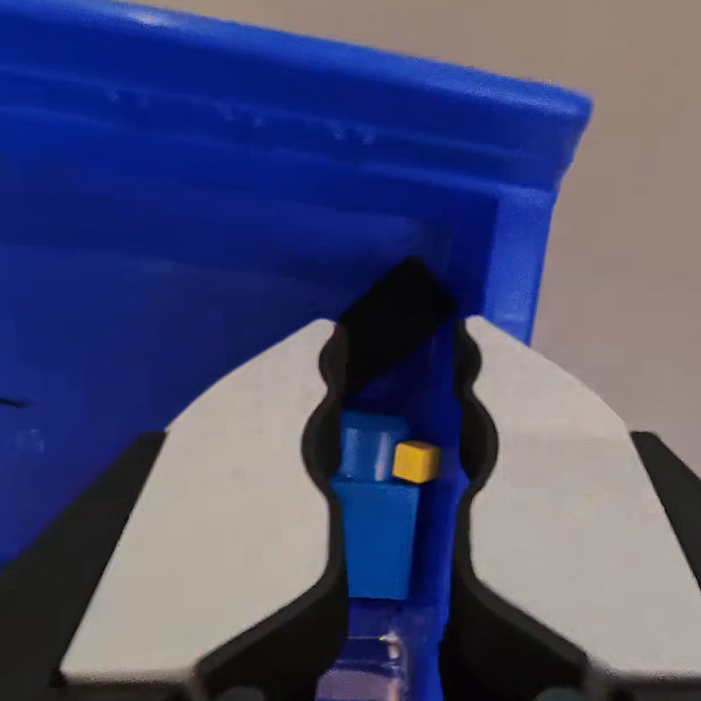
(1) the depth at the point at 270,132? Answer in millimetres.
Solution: approx. 143 millimetres
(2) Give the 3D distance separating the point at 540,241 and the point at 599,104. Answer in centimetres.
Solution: approx. 8.0 centimetres
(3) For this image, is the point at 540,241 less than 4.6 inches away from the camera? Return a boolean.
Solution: false
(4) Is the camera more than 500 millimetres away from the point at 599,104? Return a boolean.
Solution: false
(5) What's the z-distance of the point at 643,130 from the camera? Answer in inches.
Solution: approx. 8.3 inches
